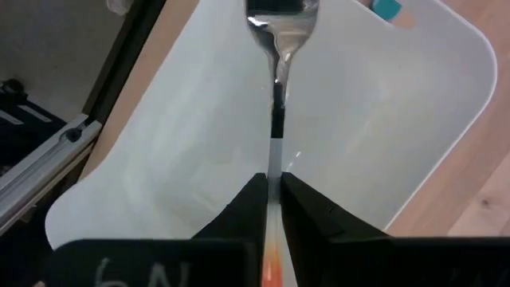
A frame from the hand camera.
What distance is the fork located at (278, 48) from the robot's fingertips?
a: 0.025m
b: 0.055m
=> b: 0.055m
